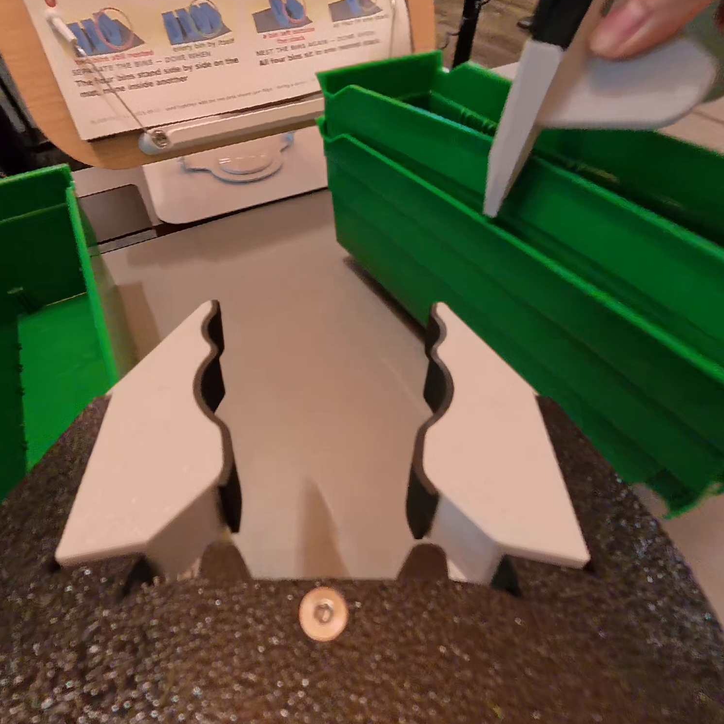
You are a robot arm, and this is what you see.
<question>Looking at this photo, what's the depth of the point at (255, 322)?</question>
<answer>It's about 0.312 m away.</answer>
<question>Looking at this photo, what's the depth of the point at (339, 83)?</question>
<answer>It's about 0.252 m away.</answer>
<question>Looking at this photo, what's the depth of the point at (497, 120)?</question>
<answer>It's about 0.260 m away.</answer>
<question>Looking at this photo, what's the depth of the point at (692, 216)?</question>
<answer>It's about 0.197 m away.</answer>
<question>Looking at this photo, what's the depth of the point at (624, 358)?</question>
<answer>It's about 0.160 m away.</answer>
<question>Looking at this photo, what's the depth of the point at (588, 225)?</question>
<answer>It's about 0.163 m away.</answer>
